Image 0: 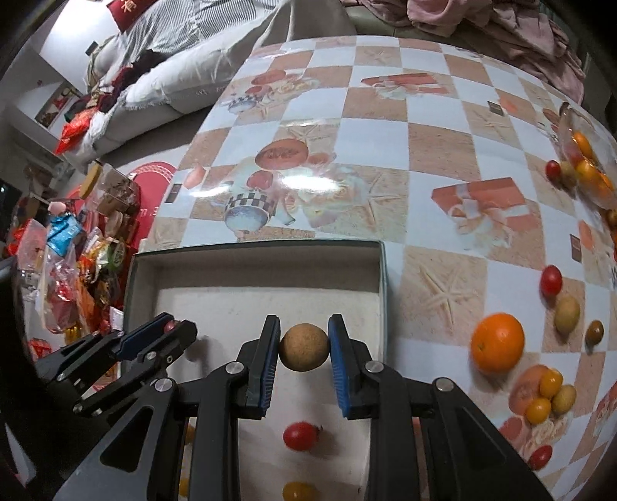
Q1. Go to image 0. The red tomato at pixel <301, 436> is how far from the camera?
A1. It's about 11.7 cm away.

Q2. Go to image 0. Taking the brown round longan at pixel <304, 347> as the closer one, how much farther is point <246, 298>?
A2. Roughly 6.5 cm.

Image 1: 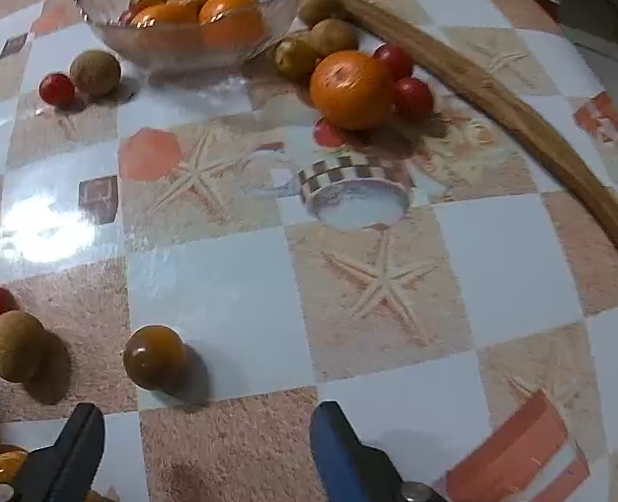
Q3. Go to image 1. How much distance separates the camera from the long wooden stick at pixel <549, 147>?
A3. The camera is 18.7 cm from the long wooden stick at pixel <549, 147>.

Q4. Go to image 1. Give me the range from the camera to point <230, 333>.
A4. That's 15.0 cm.

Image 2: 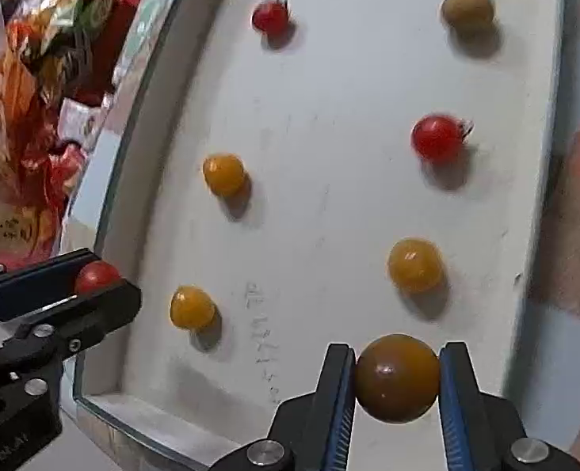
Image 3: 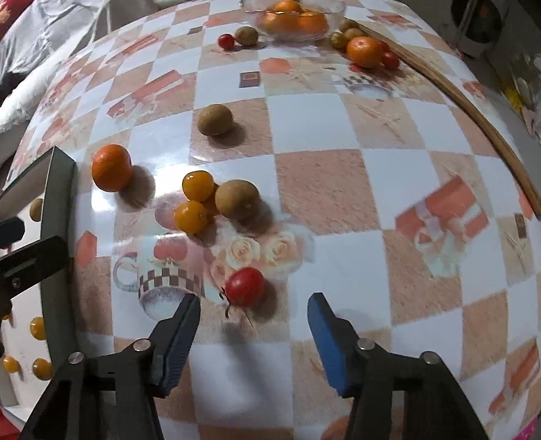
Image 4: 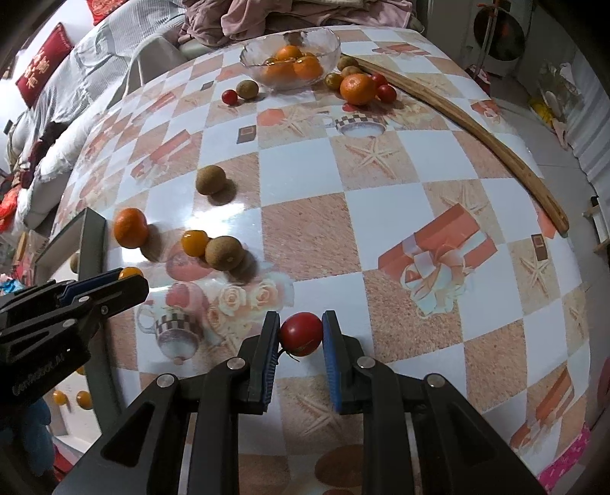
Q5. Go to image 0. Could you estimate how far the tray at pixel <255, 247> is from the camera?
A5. That's 15.2 cm.

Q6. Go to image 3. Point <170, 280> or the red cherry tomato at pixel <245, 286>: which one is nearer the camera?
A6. The red cherry tomato at pixel <245, 286> is nearer the lens.

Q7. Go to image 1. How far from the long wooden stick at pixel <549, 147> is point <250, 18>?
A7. About 15.6 cm.

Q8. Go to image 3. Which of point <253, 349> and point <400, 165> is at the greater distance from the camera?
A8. Point <400, 165>.

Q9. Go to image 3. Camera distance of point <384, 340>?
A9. About 12.4 cm from the camera.

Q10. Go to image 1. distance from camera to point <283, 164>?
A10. 18.2 cm from the camera.

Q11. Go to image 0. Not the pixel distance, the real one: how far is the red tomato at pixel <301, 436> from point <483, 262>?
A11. Approximately 16.9 cm.

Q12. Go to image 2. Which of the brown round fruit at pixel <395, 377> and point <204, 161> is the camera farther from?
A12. Point <204, 161> is deeper.

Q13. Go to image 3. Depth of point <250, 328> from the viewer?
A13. I'd say 13.3 cm.

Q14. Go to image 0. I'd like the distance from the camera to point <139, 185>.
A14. It's 60.7 cm away.

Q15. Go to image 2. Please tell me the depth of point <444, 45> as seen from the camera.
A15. Point <444, 45> sits about 21.6 cm away.

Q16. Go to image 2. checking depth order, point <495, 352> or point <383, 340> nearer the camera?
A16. Closer: point <383, 340>

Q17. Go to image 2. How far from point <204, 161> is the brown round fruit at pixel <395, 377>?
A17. About 16.7 cm apart.

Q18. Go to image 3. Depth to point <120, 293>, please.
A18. Depth: 14.4 cm.

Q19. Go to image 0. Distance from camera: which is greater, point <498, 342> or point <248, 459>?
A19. Point <248, 459> sits farther back.

